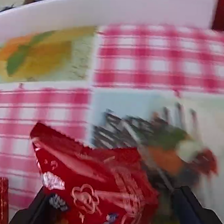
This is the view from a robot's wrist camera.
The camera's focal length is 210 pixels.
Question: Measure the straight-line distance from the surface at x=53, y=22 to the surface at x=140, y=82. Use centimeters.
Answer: In the real scene, the surface at x=53, y=22 and the surface at x=140, y=82 are separated by 12.9 cm, point to point.

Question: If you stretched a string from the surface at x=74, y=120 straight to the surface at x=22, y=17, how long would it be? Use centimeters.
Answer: The surface at x=74, y=120 and the surface at x=22, y=17 sit about 15.2 cm from each other.

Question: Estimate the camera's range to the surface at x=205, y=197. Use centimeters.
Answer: The surface at x=205, y=197 has a depth from the camera of 11.4 cm.

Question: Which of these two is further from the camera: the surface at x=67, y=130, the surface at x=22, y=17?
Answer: Of the two, the surface at x=67, y=130 and the surface at x=22, y=17, the farther is the surface at x=22, y=17.

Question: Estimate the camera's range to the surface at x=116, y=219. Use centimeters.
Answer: In camera coordinates, the surface at x=116, y=219 has a depth of 7.6 cm.

